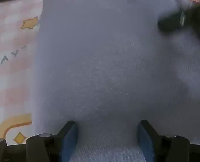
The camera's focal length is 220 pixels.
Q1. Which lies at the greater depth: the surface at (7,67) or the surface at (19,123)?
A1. It would be the surface at (7,67).

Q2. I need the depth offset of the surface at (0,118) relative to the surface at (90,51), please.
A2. 58 millimeters farther.

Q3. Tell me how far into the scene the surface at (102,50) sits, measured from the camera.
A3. Approximately 163 millimeters.

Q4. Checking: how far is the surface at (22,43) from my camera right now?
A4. Its depth is about 304 millimeters.

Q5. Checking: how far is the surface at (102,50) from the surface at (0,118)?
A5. Roughly 142 millimeters in a straight line.

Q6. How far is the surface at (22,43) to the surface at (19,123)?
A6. Best guess: 137 millimeters.

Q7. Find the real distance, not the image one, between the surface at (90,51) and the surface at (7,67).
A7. Somewhere around 162 millimeters.

